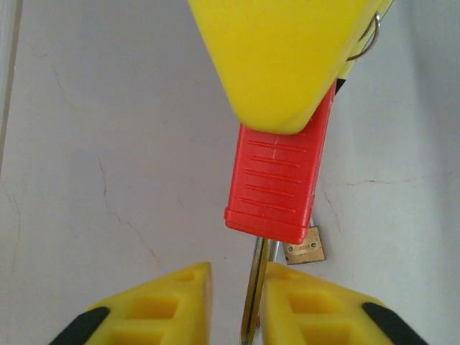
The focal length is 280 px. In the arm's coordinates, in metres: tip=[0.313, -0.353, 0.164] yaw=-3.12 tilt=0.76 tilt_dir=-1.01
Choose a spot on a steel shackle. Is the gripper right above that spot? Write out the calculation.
Steel shackle: pixel (253, 287)
Going straight down, the gripper lands at: (313, 247)
Offset right in the image: about 0.011 m (measured in the arm's xy plane; from this camera angle, the point appears left of the landing spot)
Offset up in the image: about 0.000 m
Image right, in the arm's axes = (cos(yaw), sin(yaw)) = (cos(-3.12), sin(-3.12)) = (-1.000, -0.022)
Image up, in the arm's axes = (-sin(yaw), cos(yaw)) = (0.022, -1.000)
Move = offset right * image right + offset up * image up = 0.011 * (-1.000, -0.022) + 0.000 * (0.022, -1.000) = (-0.011, 0.000) m
Target = tip + move = (0.313, -0.353) + (-0.011, 0.000) = (0.302, -0.353) m
Distance to move = sqrt((-0.011)^2 + 0.000^2) = 0.011 m
Lined up (within 0.02 m)? 0.011 < 0.02, so yes
